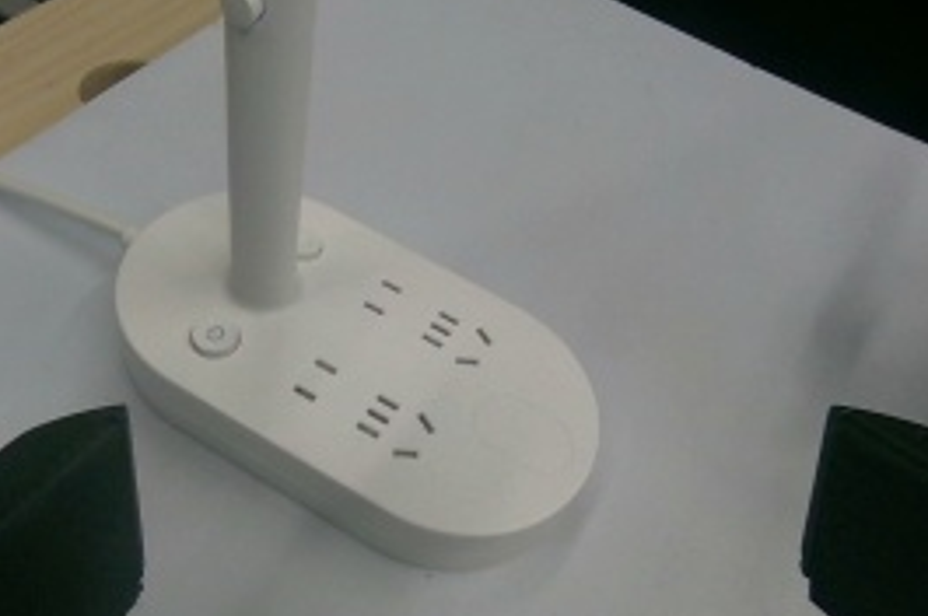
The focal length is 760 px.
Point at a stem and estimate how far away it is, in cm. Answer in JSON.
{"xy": [264, 127], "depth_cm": 20.0}
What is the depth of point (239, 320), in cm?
25.9
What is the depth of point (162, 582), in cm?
23.8
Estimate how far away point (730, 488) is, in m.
0.291
